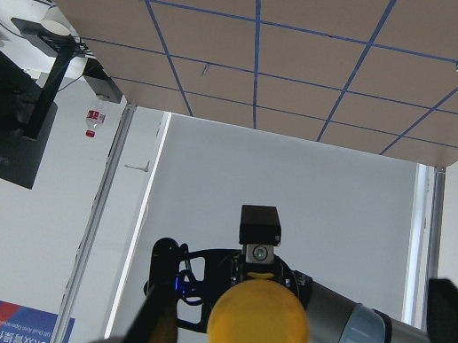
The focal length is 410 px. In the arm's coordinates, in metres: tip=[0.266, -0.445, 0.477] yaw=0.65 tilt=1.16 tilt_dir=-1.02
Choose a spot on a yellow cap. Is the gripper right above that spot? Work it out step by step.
Yellow cap: at (268, 319)
Where the gripper would land: above the picture
Offset right in the picture ≈ -0.010 m
Offset up in the picture ≈ -0.113 m
Picture right, in the arm's axes = (cos(yaw), sin(yaw)) = (cos(0.65), sin(0.65)) = (0.796, 0.605)
Picture up, in the arm's axes = (-sin(yaw), cos(yaw)) = (-0.605, 0.796)
Move = offset right · picture right + offset up · picture up = -0.010 · (0.796, 0.605) + (-0.113) · (-0.605, 0.796) = (0.060, -0.096) m
Target = tip + move = (0.266, -0.445) + (0.060, -0.096) = (0.326, -0.541) m
Distance to move = √(0.060² + (-0.096)²) = 0.113 m
Lined up (within 0.02 m)? 0.113 ≥ 0.02, so no
